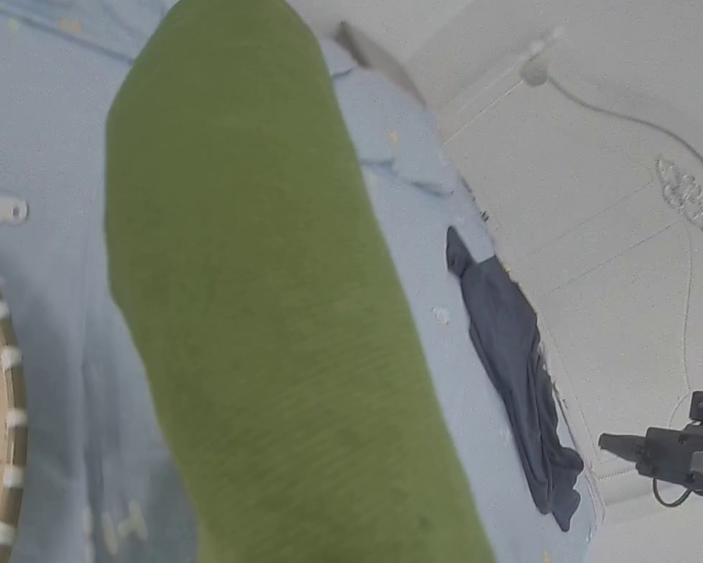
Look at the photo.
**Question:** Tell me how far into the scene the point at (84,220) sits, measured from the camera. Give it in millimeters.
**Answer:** 267 millimeters

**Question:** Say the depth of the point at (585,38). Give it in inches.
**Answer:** 39.7 inches

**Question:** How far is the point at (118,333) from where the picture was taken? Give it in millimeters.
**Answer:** 247 millimeters

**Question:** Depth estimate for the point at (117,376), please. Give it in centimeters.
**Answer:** 23.1 centimeters

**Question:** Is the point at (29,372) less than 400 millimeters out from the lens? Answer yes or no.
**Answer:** Yes

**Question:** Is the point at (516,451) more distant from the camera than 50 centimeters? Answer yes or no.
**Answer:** Yes

